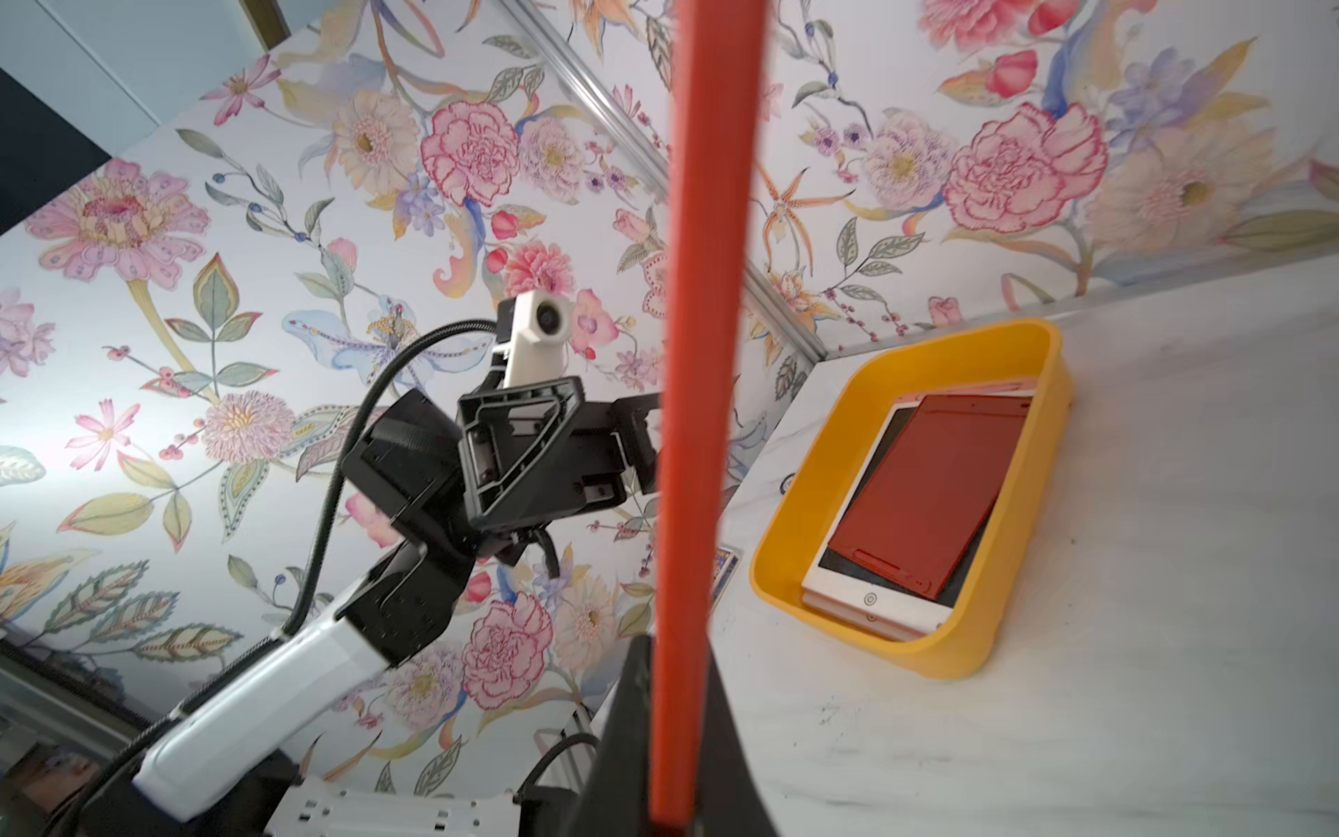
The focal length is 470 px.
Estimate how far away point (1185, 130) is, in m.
0.41
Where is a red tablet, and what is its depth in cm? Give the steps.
Position in the image: (918, 513)
Endpoints: (879, 575), (989, 396)
Span in pixels = sqrt((989 - 879)^2 + (575 - 396)^2) = 210 px
True span ≈ 22.5 cm
Distance from the camera = focal length * true span / span in pixels = 470 * 22.5 / 210 = 50.4 cm
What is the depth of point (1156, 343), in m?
0.43
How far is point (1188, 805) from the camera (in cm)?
24.7
